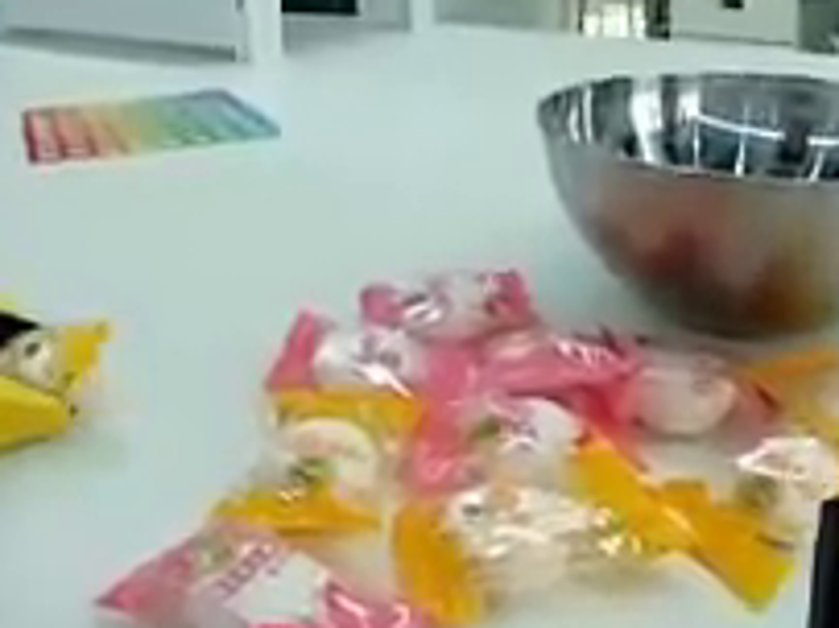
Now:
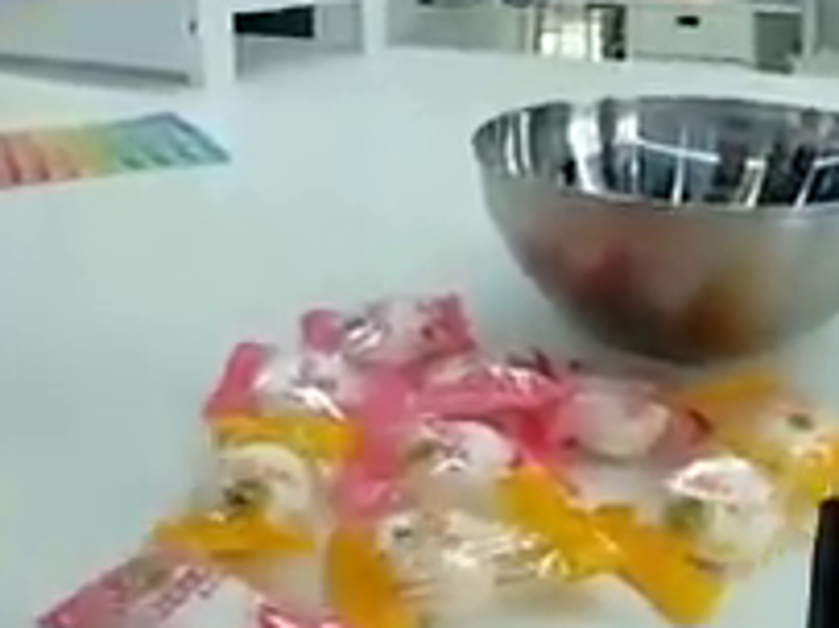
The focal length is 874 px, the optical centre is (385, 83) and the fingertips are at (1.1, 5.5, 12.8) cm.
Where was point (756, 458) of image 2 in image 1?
[825, 436]
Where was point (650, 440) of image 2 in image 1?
[719, 416]
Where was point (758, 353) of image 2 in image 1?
[821, 329]
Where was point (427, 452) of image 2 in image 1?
[494, 428]
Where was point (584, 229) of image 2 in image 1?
[651, 202]
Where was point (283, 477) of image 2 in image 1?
[347, 453]
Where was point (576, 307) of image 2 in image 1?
[642, 283]
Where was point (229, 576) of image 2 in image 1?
[295, 553]
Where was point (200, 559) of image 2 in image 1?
[265, 537]
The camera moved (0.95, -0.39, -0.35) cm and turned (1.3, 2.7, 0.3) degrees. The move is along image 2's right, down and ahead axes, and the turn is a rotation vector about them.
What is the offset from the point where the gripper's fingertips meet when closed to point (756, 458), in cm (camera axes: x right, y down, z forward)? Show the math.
Match in image 1: (825, 436)
Lens distortion: too large to triangulate
Estimated depth ≈ 23.6 cm
Right of the camera ≈ 11.5 cm
Down from the camera ≈ 11.7 cm
From the fingertips = (right, down, depth) - fingertips = (11.5, 11.7, 23.6) - (1.1, 5.5, 12.8) = (10.4, 6.2, 10.8) cm
Would closing now pinch that exact spot? no
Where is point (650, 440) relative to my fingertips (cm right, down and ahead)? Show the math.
Match in image 1: (719, 416)
Lens distortion: too large to triangulate
Estimated depth ≈ 26.9 cm
Right of the camera ≈ 9.0 cm
Down from the camera ≈ 12.1 cm
From the fingertips = (right, down, depth) - fingertips = (9.0, 12.1, 26.9) - (1.1, 5.5, 12.8) = (7.9, 6.6, 14.1) cm
Would closing now pinch that exact spot? no
